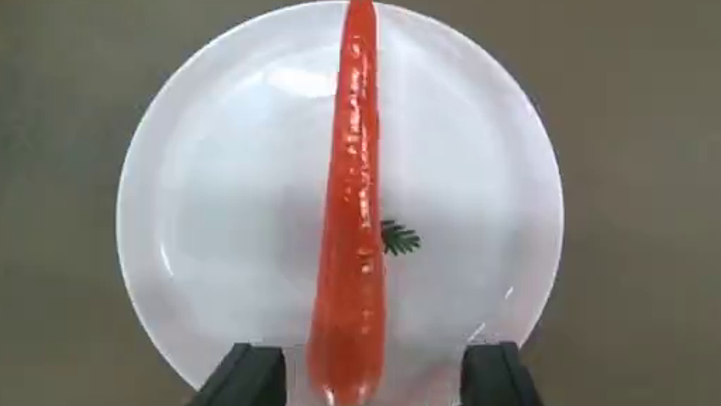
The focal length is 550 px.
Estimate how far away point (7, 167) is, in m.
0.22
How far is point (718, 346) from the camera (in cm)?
27.0
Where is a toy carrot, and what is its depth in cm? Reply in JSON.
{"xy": [345, 346], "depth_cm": 20.9}
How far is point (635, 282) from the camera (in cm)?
26.1
